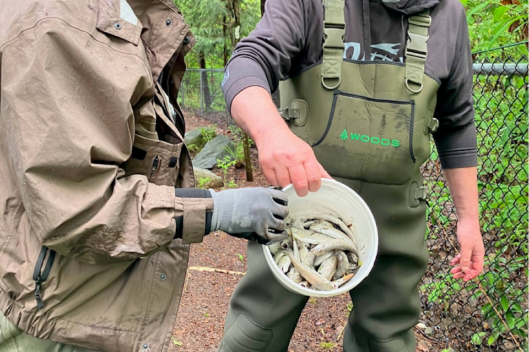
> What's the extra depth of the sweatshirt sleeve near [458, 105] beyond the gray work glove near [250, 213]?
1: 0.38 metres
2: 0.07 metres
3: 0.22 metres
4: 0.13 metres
1: 0.38 metres
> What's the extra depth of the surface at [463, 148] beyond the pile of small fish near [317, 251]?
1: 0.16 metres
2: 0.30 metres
2: 0.30 metres
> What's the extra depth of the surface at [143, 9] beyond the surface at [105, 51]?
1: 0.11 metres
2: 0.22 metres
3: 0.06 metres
2: 0.22 metres
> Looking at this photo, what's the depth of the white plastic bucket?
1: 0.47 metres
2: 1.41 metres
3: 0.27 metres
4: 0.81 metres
2: 1.41 metres
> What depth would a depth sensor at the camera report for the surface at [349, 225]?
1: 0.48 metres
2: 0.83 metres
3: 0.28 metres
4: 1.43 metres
4: 1.43 metres
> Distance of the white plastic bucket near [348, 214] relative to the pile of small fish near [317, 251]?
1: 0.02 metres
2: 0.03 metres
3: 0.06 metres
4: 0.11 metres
4: 0.11 metres
